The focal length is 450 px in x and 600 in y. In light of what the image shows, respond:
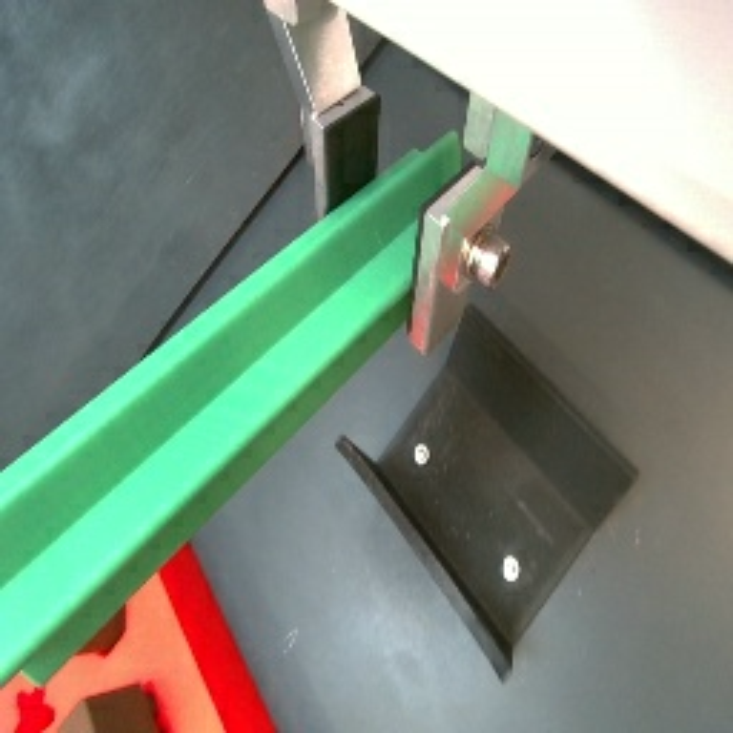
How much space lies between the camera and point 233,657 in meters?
0.307

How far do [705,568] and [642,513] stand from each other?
3.5 centimetres

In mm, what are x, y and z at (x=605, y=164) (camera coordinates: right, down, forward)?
(36, -23, 65)

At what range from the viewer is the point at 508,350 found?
272mm

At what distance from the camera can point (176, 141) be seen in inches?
14.70

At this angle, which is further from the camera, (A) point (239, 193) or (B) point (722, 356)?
(A) point (239, 193)

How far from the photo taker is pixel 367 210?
0.137m

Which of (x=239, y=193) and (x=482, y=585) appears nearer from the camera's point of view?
(x=482, y=585)

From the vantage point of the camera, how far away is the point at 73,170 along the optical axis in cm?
35.7

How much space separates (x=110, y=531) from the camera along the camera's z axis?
10.1 centimetres

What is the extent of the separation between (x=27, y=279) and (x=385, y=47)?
0.344 meters

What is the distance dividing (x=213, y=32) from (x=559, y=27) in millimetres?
375

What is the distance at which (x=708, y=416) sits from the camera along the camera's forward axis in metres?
0.263

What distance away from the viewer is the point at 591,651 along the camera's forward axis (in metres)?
0.254

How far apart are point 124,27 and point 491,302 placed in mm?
324

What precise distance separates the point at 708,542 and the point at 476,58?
27.3cm

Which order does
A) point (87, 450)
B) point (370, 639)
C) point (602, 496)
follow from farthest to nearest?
point (370, 639) > point (602, 496) > point (87, 450)

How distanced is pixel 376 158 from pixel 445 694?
23.9cm

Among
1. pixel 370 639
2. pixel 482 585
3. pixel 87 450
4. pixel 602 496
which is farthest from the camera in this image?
pixel 370 639

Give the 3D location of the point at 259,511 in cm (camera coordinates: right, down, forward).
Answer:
(-7.5, 8.0, 33.9)

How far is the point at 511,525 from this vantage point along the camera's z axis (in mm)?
275

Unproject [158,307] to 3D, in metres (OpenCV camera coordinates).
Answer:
(-0.177, -0.041, 0.397)

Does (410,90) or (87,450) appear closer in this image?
(87,450)
